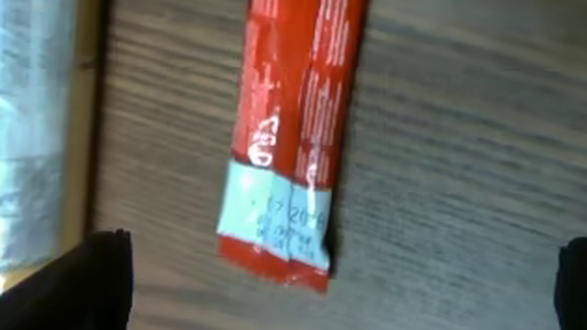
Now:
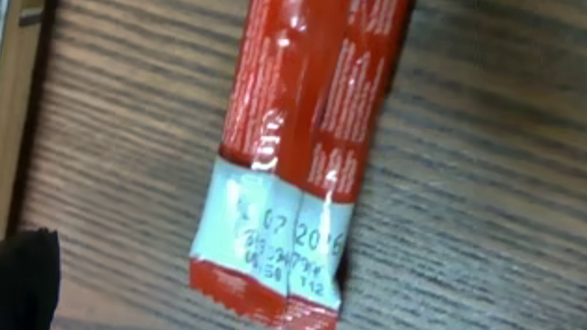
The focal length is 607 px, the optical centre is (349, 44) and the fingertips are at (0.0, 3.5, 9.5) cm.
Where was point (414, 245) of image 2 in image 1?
[382, 218]
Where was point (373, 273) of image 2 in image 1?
[354, 241]
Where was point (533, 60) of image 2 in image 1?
[458, 77]
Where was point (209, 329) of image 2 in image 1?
[236, 288]
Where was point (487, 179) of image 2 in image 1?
[432, 167]
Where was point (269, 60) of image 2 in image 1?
[259, 87]
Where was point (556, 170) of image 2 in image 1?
[483, 158]
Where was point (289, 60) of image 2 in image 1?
[273, 86]
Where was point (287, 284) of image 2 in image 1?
[289, 252]
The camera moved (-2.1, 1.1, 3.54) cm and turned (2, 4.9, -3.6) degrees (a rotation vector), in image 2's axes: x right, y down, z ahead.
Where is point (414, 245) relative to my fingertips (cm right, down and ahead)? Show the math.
Same point in image 1: (382, 218)
Lens distortion: small
Corrected for the turn = (382, 218) rotated by (-2, -4.9, 3.6) degrees = (318, 241)
Shift in x = 318 - 414 = -96 px
Pixels from centre = 318 - 349 = -31 px
Depth = (focal length * move right - pixels from centre * move ahead) / shift = (607 * (-2.1) - (-31) * 3.54) / (-96) = (-1274.7 - (-109.74)) / (-96) = -1164.96 / (-96) = 12.1 cm
Right of the camera = (x - centre x) * depth / focal length = (414 - 349) * 12.1 / 607 = 1.3 cm
Down from the camera = (y - centre y) * depth / focal length = (245 - 44) * 12.1 / 607 = 4.0 cm
Offset = (right, down, depth) - fingertips = (1.3, 4.0, 12.1) - (0.0, 3.5, 9.5) = (1.3, 0.5, 2.6) cm
Between the fingers? no
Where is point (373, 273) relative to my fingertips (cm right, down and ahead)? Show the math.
Same point in image 1: (354, 241)
Lens distortion: small
Corrected for the turn = (354, 241) rotated by (-2, -4.9, 3.6) degrees = (288, 264)
Shift in x = 288 - 373 = -85 px
Pixels from centre = 288 - 349 = -61 px
Depth = (focal length * move right - pixels from centre * move ahead) / shift = (607 * (-2.1) - (-61) * 3.54) / (-85) = (-1274.7 - (-215.94)) / (-85) = -1058.76 / (-85) = 12.5 cm
Right of the camera = (x - centre x) * depth / focal length = (373 - 349) * 12.5 / 607 = 0.5 cm
Down from the camera = (y - centre y) * depth / focal length = (273 - 44) * 12.5 / 607 = 4.7 cm
Offset = (right, down, depth) - fingertips = (0.5, 4.7, 12.5) - (0.0, 3.5, 9.5) = (0.5, 1.2, 3.0) cm
Between the fingers? no
